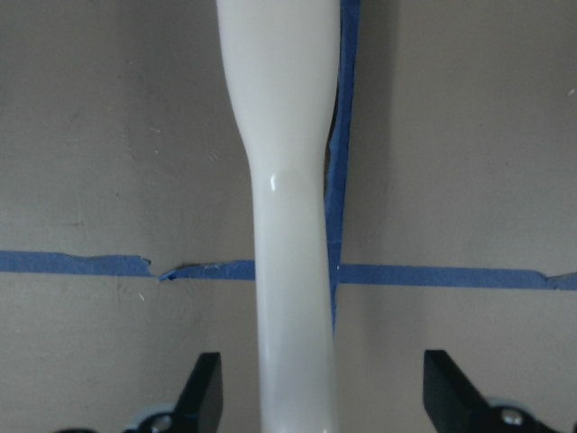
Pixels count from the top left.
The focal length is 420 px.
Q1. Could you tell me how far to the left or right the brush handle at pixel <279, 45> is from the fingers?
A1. Left by 1.5 cm

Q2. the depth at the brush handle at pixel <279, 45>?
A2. 12.8 cm

